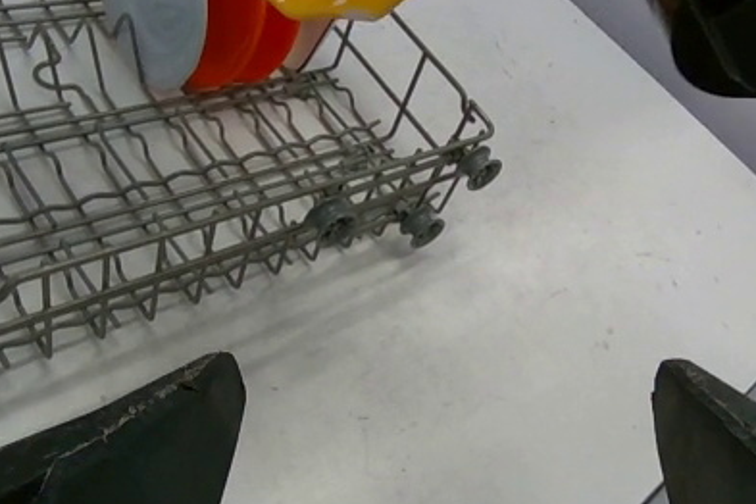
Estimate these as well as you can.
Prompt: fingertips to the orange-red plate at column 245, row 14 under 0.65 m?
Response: yep

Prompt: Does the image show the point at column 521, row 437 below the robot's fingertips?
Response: yep

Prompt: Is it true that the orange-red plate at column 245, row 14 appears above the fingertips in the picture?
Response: yep

